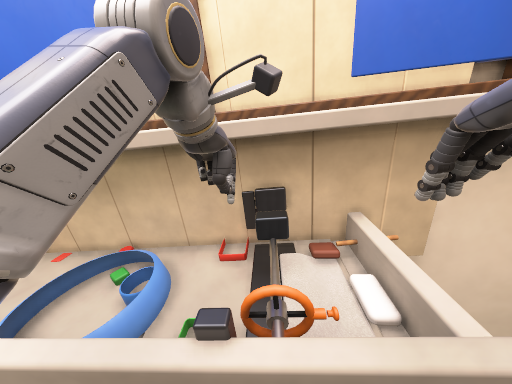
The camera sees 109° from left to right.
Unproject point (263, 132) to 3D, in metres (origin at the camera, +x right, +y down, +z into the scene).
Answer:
(0.021, -0.165, 0.504)

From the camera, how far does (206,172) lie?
1.054 feet

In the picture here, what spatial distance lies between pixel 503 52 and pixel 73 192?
91.7 cm

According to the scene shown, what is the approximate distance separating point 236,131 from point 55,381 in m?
0.529

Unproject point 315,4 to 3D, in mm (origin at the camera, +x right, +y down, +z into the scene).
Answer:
(152, -480, 464)

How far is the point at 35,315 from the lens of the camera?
0.515 meters

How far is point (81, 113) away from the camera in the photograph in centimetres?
10.7

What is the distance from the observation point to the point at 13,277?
9.5 centimetres

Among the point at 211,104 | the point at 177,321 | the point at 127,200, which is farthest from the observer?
the point at 127,200

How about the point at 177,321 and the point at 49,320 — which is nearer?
the point at 177,321

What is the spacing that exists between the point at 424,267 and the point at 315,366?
34.68 inches

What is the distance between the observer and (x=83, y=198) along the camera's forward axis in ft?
0.390

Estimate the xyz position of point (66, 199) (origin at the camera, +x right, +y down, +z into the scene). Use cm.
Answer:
(-11.4, 0.5, 10.9)

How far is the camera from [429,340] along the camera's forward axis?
20.1 cm

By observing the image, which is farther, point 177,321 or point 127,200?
point 127,200

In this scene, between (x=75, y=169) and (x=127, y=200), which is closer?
(x=75, y=169)

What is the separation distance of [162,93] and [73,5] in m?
0.677

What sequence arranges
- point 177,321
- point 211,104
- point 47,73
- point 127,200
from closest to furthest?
1. point 47,73
2. point 211,104
3. point 177,321
4. point 127,200

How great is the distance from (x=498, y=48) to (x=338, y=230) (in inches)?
25.47

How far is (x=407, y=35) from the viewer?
473 millimetres

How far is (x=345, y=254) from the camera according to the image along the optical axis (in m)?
0.631

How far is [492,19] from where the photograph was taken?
0.453 m

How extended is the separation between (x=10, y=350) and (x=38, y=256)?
0.953ft
